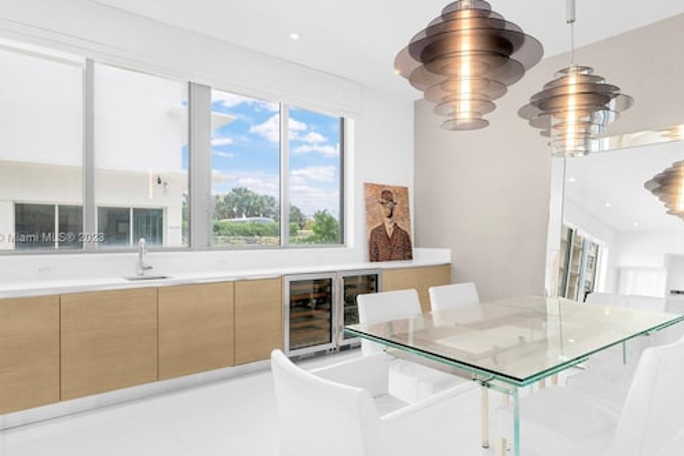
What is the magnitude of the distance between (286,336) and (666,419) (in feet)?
9.09

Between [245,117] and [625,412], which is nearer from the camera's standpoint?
[625,412]

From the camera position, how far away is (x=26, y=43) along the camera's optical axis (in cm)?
303

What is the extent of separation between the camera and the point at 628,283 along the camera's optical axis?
327cm

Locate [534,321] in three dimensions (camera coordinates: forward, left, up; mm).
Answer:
(2161, -1014, -492)

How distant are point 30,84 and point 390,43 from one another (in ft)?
8.88

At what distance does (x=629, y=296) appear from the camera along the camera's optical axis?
2781mm

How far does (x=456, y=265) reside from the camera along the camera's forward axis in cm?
470

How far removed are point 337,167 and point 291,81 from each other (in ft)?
3.49

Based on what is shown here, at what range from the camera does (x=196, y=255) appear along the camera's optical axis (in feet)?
12.0

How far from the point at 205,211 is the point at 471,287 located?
7.68 ft

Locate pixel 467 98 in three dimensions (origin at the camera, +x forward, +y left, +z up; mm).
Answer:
(1796, -537, 550)

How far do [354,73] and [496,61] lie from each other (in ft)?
9.78

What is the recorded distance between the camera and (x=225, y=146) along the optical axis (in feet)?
13.1

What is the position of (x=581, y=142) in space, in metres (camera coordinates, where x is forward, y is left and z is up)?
(2.23, -1.30, 0.46)

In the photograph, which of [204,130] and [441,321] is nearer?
[441,321]

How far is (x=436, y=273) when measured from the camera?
4.62 metres

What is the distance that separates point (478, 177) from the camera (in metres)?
4.45

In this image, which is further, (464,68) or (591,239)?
(591,239)

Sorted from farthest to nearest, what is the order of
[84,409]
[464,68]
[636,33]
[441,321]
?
[636,33]
[84,409]
[441,321]
[464,68]

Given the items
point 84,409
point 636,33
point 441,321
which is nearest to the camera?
point 441,321

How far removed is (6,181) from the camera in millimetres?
3072

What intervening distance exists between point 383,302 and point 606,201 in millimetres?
2334
